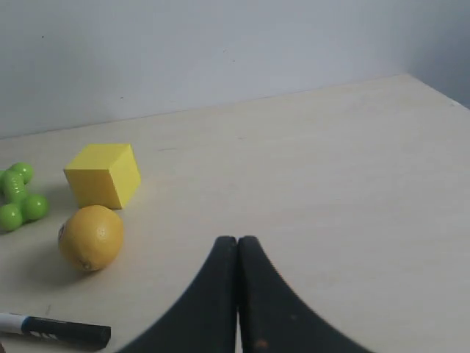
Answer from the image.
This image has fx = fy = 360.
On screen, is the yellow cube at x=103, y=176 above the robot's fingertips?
Yes.
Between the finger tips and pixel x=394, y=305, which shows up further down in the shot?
Pixel x=394, y=305.
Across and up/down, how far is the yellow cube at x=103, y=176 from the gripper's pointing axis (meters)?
Left 0.148m, then down 0.088m.
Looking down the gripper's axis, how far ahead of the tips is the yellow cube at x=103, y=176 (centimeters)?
28.9cm.
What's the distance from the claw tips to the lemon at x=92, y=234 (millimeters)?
255mm.
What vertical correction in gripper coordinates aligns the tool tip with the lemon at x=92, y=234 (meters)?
Down 0.106m.
